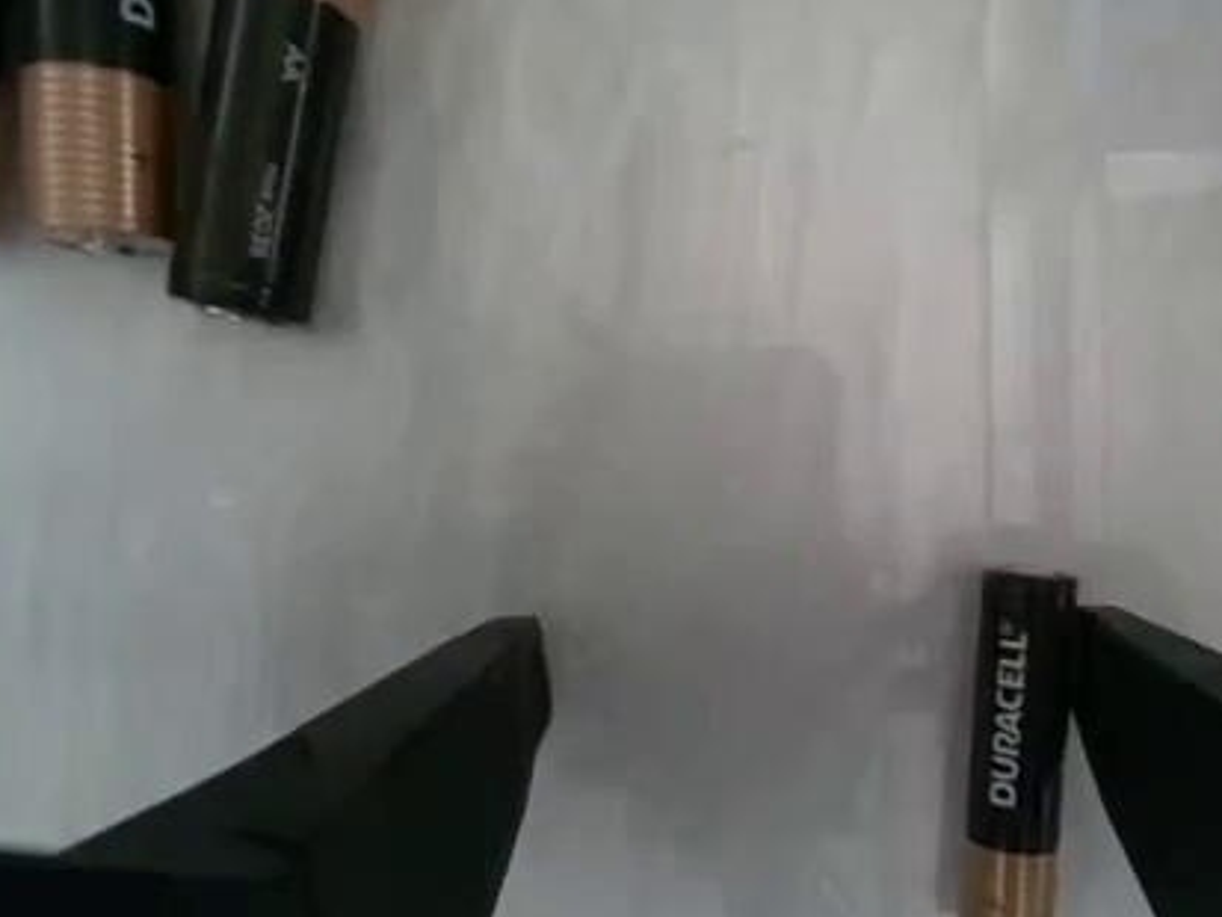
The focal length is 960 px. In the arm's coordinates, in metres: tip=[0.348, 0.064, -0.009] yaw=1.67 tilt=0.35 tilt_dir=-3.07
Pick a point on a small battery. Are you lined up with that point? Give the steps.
Small battery: pixel (285, 28)
Where the gripper would land: (811, 663)
Gap right in the image ~ -0.053 m
Gap up in the image ~ 0.065 m
Image right, in the arm's axes = (cos(yaw), sin(yaw)) = (cos(1.67), sin(1.67)) = (-0.099, 0.995)
Image up, in the arm's axes = (-sin(yaw), cos(yaw)) = (-0.995, -0.099)
Move = gap right * image right + gap up * image up = -0.053 * (-0.099, 0.995) + 0.065 * (-0.995, -0.099) = (-0.059, -0.059) m
Goal = tip + move = (0.348, 0.064) + (-0.059, -0.059) = (0.289, 0.005) m
Length of the move = sqrt((-0.059)**2 + (-0.059)**2) = 0.083 m
Lined up (within 0.02 m)? 0.083 >= 0.02, so no
